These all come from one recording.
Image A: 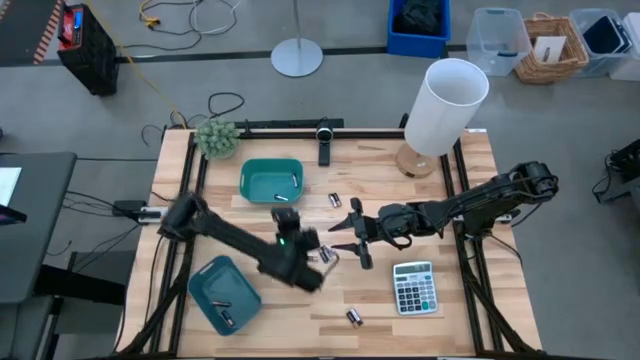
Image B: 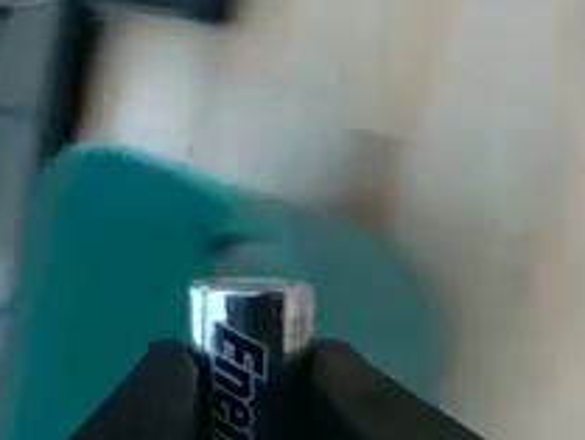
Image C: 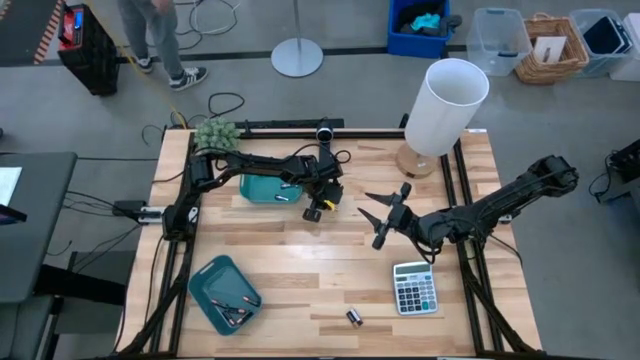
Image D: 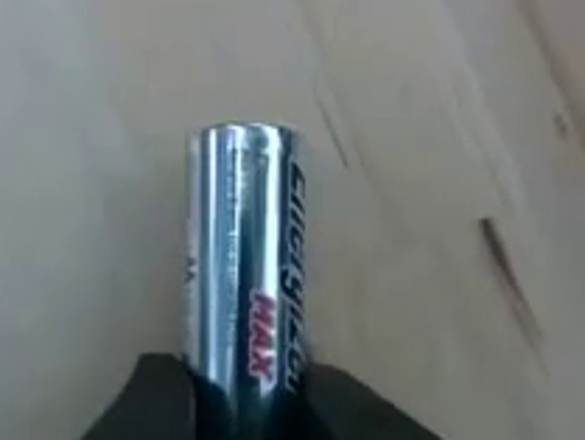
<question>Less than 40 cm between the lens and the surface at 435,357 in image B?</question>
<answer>Yes.</answer>
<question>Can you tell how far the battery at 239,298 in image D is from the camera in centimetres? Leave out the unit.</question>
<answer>9.1</answer>
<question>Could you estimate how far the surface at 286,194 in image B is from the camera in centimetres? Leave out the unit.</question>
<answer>34.4</answer>
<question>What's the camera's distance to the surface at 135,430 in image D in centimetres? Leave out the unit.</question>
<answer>8.0</answer>
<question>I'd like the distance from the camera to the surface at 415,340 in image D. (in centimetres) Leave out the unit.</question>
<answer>10.5</answer>
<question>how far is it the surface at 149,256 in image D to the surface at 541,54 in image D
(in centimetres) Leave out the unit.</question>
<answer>5.2</answer>
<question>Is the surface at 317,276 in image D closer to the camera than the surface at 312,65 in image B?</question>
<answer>Yes.</answer>
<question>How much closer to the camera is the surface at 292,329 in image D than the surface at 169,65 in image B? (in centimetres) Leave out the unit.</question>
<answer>31.2</answer>
